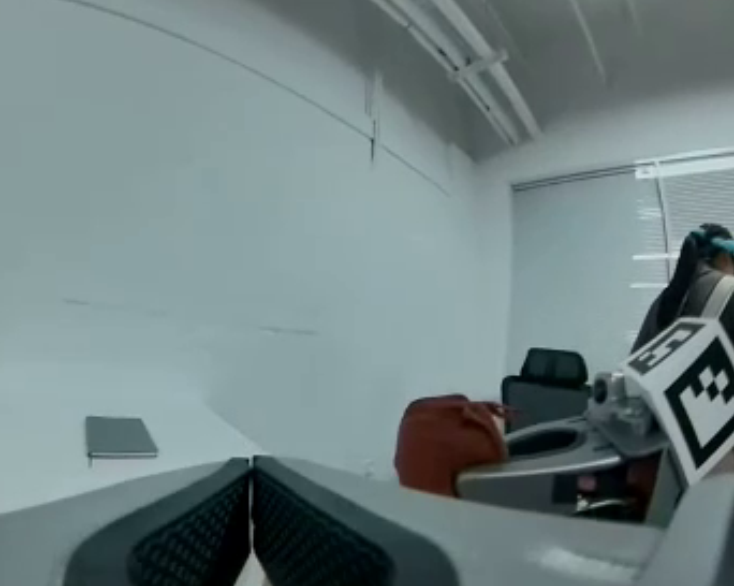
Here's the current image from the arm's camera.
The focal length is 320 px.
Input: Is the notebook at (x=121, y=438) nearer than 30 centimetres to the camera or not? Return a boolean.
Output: False
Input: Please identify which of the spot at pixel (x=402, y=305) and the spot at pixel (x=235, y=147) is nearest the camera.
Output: The spot at pixel (x=235, y=147)
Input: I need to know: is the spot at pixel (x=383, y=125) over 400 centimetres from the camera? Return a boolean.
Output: False
